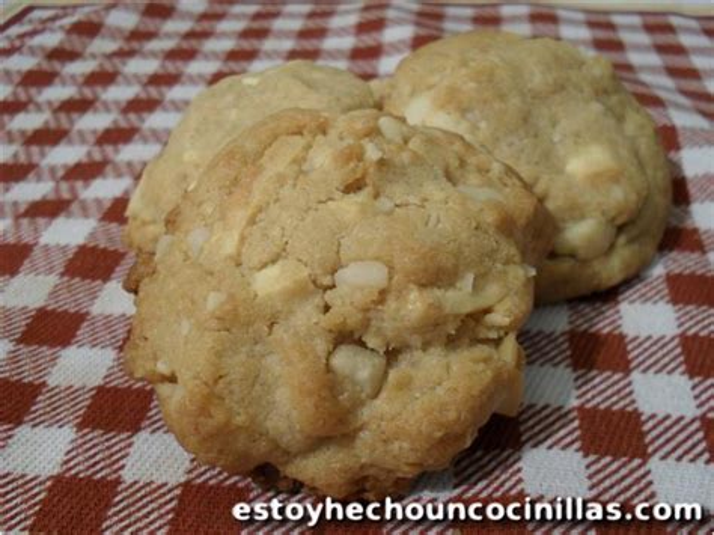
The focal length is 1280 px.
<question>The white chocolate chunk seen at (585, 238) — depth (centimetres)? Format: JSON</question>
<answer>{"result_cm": 27.3}</answer>
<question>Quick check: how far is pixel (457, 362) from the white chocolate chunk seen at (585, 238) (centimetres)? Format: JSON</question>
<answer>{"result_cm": 5.4}</answer>
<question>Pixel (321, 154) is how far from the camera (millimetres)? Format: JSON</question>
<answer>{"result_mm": 247}</answer>
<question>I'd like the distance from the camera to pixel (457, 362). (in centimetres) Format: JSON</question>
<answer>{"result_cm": 23.5}</answer>
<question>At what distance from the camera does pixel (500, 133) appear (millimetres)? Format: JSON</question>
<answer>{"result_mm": 274}</answer>
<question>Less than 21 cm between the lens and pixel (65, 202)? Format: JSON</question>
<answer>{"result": false}</answer>
